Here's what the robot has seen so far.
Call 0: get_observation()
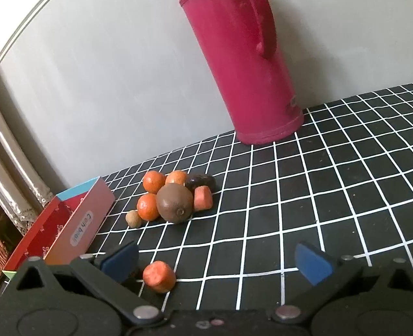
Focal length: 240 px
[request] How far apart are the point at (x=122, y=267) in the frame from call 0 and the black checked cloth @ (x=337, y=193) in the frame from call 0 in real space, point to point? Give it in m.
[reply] 0.232 m
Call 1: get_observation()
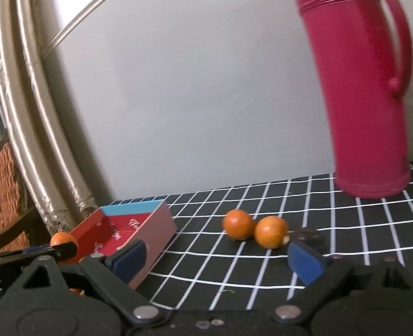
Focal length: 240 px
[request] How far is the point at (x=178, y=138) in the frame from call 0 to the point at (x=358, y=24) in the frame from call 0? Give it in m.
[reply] 0.489 m
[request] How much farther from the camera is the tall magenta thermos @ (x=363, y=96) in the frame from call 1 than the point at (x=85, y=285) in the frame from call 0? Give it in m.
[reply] 0.178 m
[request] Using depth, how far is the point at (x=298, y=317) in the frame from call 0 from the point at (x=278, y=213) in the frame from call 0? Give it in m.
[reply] 0.217 m
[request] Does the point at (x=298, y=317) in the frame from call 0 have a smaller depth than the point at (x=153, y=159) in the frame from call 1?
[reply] Yes
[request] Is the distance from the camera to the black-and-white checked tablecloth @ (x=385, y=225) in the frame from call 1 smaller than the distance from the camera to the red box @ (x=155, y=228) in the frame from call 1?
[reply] Yes
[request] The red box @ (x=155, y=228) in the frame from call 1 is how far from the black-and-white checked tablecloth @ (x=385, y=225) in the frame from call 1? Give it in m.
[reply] 0.316 m
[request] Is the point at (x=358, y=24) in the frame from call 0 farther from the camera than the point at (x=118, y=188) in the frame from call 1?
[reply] No
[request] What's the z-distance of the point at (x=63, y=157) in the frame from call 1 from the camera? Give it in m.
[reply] 0.638 m
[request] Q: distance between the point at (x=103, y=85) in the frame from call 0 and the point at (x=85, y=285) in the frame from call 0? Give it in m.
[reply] 0.577 m
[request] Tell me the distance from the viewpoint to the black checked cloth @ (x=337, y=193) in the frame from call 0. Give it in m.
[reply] 0.240 m
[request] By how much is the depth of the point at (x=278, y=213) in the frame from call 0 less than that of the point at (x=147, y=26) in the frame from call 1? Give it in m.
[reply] 0.206 m
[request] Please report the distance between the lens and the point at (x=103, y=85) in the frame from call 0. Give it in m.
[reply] 0.541 m
